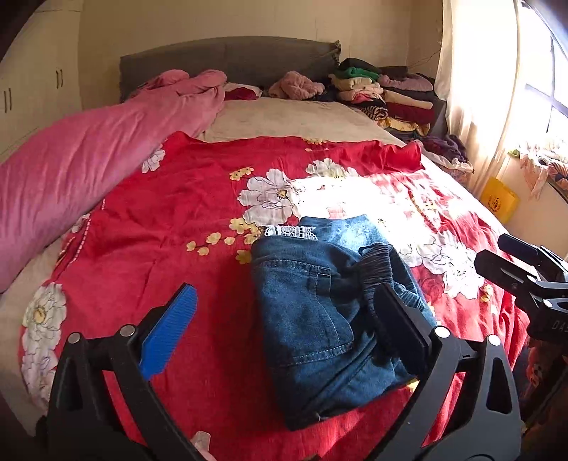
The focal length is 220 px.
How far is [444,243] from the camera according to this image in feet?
0.973

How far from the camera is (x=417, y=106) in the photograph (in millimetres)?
1410

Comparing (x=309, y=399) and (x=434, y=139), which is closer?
(x=309, y=399)

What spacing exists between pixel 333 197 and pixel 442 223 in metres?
0.228

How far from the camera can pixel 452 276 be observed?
24.9 centimetres

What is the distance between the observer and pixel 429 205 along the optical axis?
1.290ft

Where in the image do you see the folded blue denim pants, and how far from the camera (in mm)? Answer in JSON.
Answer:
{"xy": [319, 319], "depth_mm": 169}

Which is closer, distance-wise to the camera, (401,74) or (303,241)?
(303,241)

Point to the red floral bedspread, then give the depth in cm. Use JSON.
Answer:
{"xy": [170, 212], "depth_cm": 31.5}

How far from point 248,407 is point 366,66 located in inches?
82.67

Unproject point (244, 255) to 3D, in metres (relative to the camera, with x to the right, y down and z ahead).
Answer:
(-0.049, 0.036, 0.270)

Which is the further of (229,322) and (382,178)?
(382,178)

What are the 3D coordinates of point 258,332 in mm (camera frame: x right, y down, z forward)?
(-24, 104, 197)

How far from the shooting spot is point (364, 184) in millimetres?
435

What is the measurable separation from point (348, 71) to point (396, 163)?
4.799 feet

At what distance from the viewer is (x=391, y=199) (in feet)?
1.353

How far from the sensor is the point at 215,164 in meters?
0.447

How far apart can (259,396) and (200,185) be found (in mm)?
325

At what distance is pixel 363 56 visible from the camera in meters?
1.717
